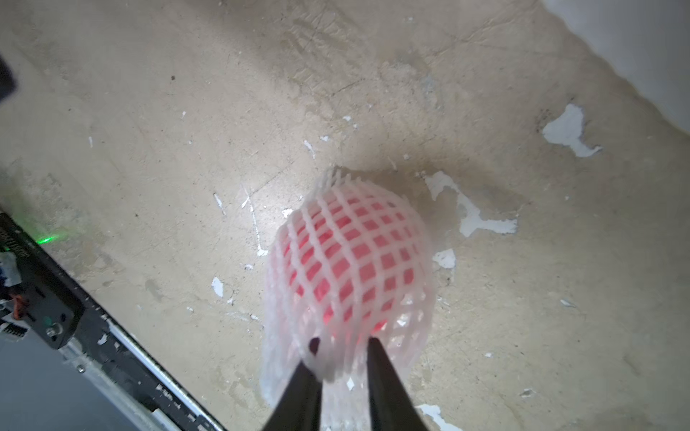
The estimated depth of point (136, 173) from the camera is 0.210 m.
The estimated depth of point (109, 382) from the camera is 0.273 m.
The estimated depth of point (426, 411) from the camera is 0.197 m.
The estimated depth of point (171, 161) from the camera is 0.200 m.
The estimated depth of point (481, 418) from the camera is 0.187 m.
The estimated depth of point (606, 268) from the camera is 0.148 m.
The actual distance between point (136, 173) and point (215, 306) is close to 0.129 m.
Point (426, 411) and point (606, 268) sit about 0.158 m from each other.
